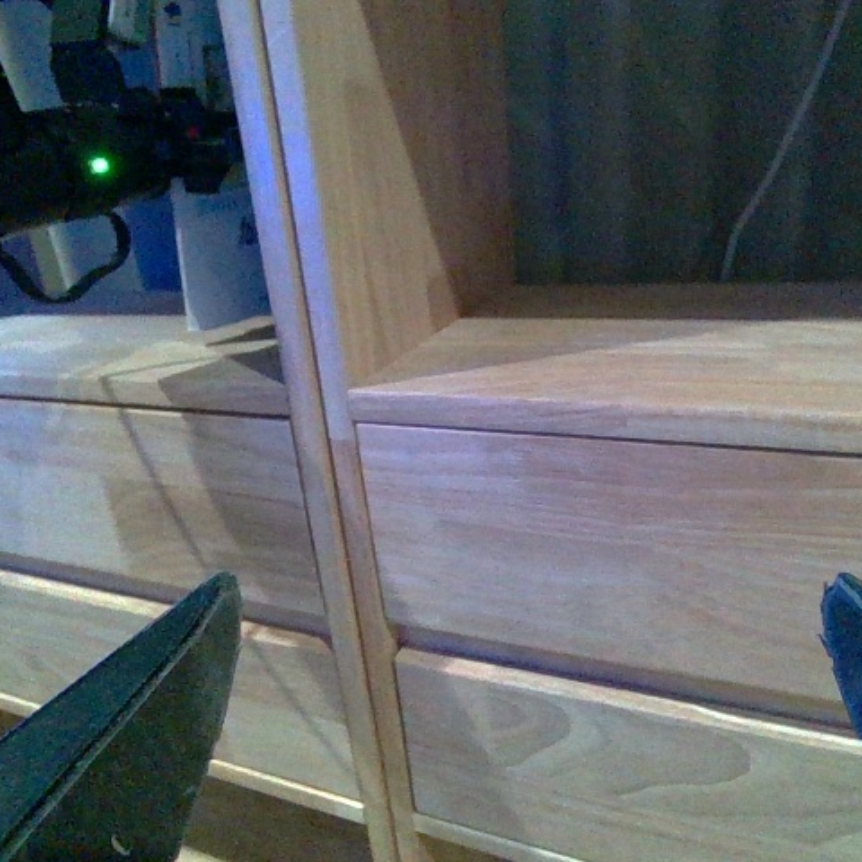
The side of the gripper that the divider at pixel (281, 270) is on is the left.
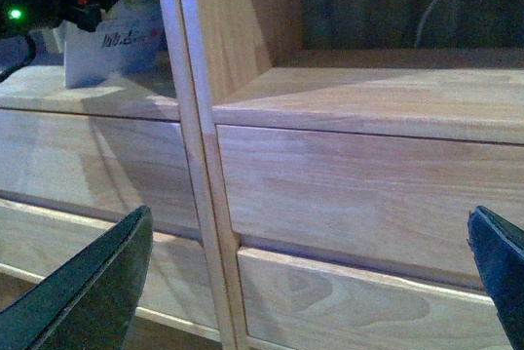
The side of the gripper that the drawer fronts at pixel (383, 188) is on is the right.
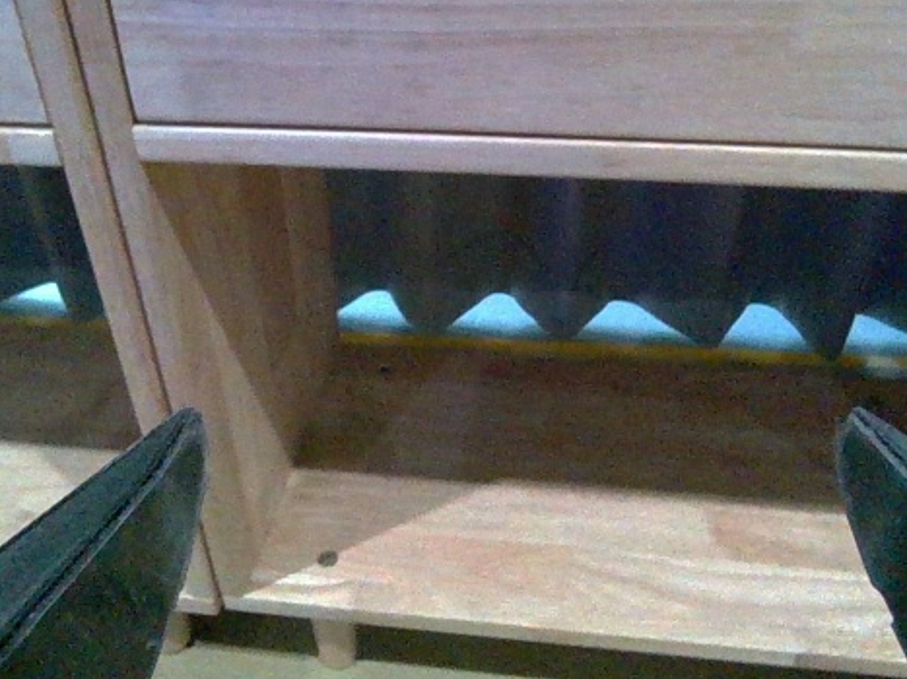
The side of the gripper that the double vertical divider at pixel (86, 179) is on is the left.
